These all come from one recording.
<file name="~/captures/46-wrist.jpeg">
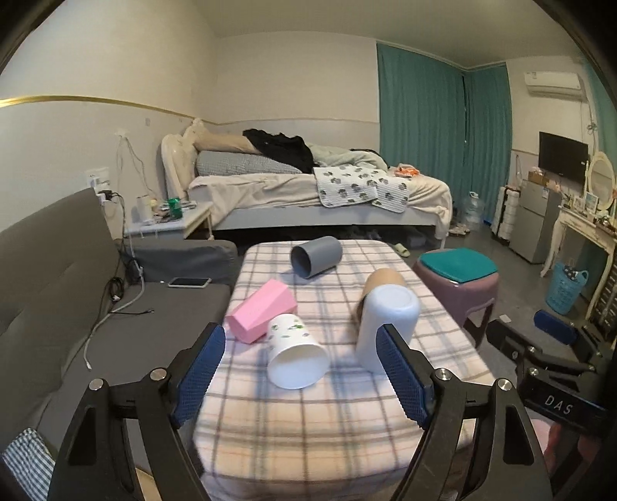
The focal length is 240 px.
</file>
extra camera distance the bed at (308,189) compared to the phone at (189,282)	26.9 inches
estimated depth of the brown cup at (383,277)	13.9 inches
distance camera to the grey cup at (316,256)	18.7 inches
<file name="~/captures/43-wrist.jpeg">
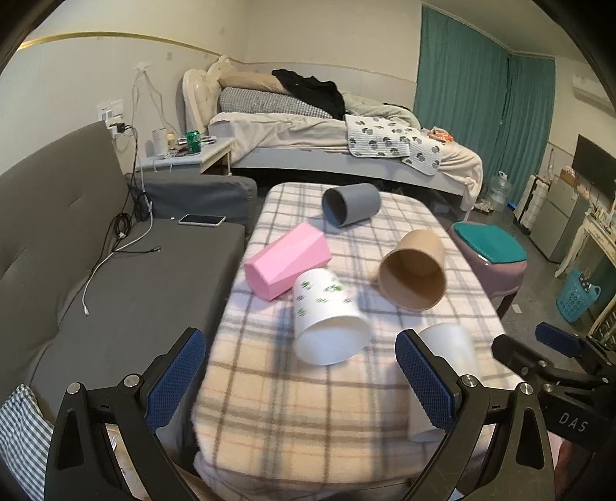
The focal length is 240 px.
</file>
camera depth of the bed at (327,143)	52.4 inches
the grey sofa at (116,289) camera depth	20.1 inches
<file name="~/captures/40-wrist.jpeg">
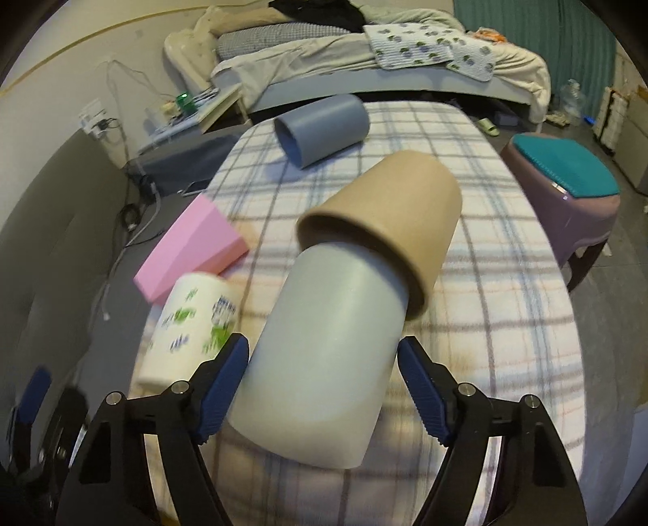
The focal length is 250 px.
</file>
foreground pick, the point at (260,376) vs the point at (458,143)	the point at (260,376)
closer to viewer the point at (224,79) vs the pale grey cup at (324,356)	the pale grey cup at (324,356)
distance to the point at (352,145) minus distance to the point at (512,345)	6.3 inches
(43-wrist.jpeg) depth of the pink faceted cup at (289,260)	10.5 inches
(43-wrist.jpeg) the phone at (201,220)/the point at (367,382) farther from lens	the phone at (201,220)
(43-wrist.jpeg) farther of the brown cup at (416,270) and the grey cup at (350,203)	the grey cup
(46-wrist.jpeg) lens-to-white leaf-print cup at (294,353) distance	9.7 inches
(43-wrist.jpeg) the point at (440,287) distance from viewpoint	10.1 inches
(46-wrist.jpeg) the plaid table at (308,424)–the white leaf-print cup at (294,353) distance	3.3 inches
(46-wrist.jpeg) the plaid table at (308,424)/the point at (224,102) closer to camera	the plaid table at (308,424)
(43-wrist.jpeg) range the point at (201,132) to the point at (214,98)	12.0 inches
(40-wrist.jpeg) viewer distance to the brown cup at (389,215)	4.2 inches
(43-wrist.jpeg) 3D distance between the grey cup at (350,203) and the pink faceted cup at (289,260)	7.2 inches
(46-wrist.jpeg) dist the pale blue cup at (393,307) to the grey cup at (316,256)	9.9 inches
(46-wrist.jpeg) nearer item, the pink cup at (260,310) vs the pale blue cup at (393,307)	the pale blue cup
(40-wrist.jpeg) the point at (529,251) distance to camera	6.4 inches
